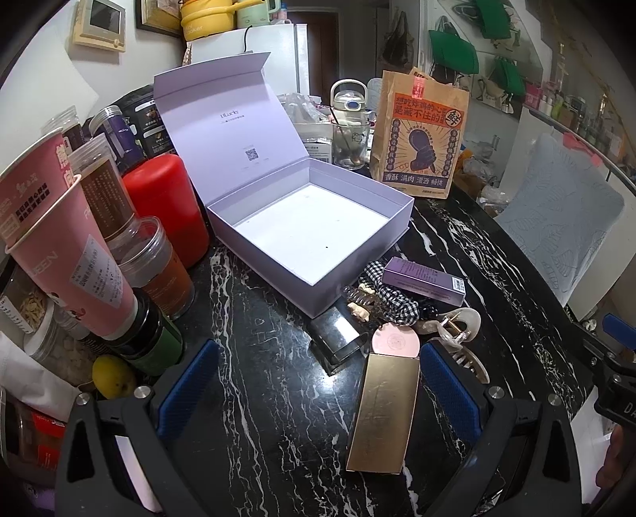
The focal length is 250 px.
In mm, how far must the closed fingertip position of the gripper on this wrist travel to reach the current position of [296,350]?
128

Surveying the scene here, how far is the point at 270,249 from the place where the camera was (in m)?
0.342

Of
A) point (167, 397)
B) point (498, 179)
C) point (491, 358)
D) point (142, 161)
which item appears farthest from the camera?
point (498, 179)

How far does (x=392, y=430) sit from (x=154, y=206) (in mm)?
331

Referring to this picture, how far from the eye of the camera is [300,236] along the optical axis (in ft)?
1.184

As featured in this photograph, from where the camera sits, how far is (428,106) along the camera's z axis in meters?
0.307

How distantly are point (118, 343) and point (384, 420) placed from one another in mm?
239

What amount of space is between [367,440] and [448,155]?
0.452 m

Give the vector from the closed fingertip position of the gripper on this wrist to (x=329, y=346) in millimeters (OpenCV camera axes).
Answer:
(12, 35, 82)

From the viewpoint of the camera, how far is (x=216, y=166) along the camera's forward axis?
33.3 centimetres

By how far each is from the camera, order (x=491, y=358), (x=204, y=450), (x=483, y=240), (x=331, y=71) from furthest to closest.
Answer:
(x=331, y=71) → (x=483, y=240) → (x=491, y=358) → (x=204, y=450)

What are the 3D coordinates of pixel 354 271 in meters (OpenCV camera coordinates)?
(0.044, 0.002, 0.285)

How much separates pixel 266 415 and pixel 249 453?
0.143ft

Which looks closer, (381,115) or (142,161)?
(142,161)

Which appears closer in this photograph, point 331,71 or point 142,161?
point 142,161

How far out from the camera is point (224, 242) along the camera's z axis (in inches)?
13.98

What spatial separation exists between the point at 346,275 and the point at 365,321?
0.209ft

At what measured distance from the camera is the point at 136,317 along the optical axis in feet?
0.585

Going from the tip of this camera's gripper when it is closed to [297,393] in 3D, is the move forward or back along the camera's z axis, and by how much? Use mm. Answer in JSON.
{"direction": "forward", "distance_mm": 84}

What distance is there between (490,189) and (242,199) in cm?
173.5

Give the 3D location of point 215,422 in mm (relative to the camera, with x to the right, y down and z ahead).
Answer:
(-99, 150, 189)

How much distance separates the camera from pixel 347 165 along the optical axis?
521mm

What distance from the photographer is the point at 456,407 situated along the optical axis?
6.8 cm

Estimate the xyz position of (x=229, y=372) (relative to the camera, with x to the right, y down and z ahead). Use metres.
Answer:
(-0.091, 0.107, 0.228)

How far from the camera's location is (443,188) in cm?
42.1

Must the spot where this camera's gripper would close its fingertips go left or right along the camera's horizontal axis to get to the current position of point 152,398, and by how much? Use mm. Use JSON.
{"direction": "left", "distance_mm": 55}
